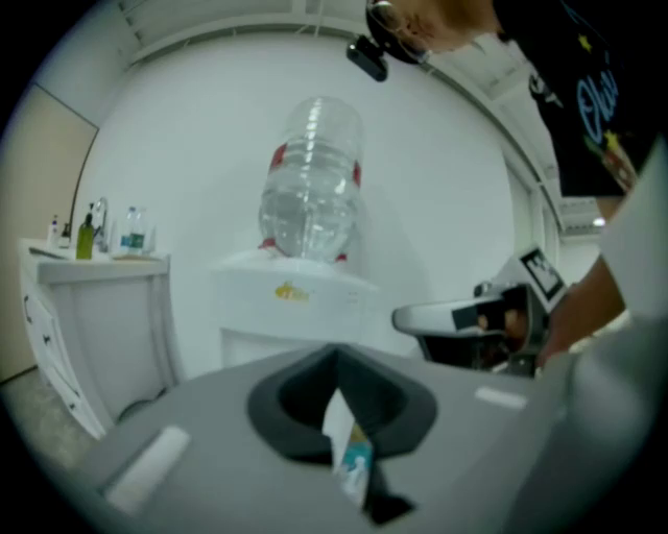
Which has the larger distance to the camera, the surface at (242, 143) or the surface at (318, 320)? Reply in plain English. When the surface at (242, 143) and the surface at (318, 320) are compared by camera distance, the farther is the surface at (242, 143).
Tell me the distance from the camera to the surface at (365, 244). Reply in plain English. The depth of the surface at (365, 244) is 64 cm.
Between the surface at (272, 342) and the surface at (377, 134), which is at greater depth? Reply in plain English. Of the pair the surface at (272, 342) and the surface at (377, 134), the one farther out is the surface at (377, 134).
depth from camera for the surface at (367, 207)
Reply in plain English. Measured from the camera, the surface at (367, 207) is 64 cm away.
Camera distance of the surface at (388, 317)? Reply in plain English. The picture puts the surface at (388, 317) at a depth of 67 cm.
